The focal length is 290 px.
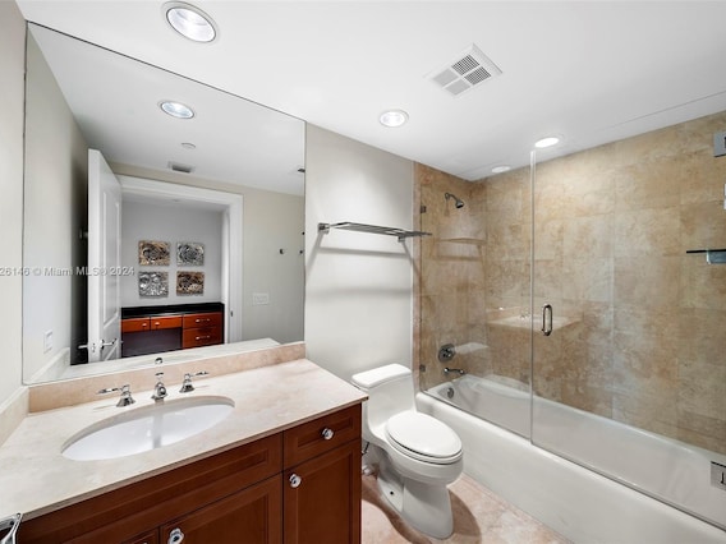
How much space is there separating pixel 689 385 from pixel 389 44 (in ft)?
8.32

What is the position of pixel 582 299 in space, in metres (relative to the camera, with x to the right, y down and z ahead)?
(1.66, 0.21, 2.12)

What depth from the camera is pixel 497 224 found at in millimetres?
2635

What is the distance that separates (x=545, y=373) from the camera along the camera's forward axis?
89.8 inches

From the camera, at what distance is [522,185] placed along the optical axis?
2.44m

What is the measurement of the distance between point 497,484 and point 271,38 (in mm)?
2698

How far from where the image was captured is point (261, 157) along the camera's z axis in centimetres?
180

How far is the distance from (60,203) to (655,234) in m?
3.15

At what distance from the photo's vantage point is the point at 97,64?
132 cm

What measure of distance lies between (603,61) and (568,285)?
149cm

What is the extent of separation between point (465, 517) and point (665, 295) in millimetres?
1844

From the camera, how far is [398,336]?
2355 mm

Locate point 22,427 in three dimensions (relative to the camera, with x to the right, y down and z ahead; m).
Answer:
(-1.16, 0.53, 1.09)

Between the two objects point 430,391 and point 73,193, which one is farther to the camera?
point 430,391

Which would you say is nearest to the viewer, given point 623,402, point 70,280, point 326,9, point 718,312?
point 326,9

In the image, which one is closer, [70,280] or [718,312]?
[70,280]

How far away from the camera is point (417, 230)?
96.4 inches

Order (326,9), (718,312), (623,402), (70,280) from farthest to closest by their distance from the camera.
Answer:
(623,402)
(718,312)
(70,280)
(326,9)

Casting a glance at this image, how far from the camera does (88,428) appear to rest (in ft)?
3.63

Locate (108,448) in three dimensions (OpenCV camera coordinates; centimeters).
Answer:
(-92, 64, 113)

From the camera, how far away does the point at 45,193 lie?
1.21m

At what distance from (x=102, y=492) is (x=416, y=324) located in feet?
6.57

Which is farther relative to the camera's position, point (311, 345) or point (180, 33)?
point (311, 345)
